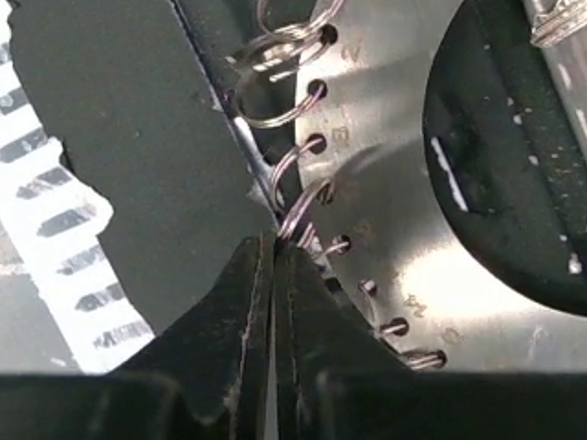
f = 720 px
By how much does the camera's distance to pixel (523, 43) exceed its distance to pixel (219, 325) (inches)? Roughly is fine. Answer in a sentence.
The gap is 2 inches.
Pixel (578, 79) — depth (inches)? Roughly is fine. Answer in a sentence.
The depth is 6 inches.
Depth estimate for pixel (354, 253), please. Use inches. Roughly is fine. Answer in a sentence.
It's about 6 inches away.
What's the camera depth reading for pixel (156, 151) (inches)? Roughly is fine. Tell me briefly.
Somewhere near 7 inches.
depth of pixel (166, 92)
Use inches. Roughly is fine. Tell me briefly.
Somewhere near 7 inches.
If you measured straight from pixel (523, 43) to pixel (268, 70) with a ruler, what would you get (inches)? Roughly is fine. Tell me briefly.
Just about 2 inches.
How far off is pixel (166, 92) from pixel (354, 253) (inches)? Roughly is fine. Tell me briefly.
Just about 2 inches.
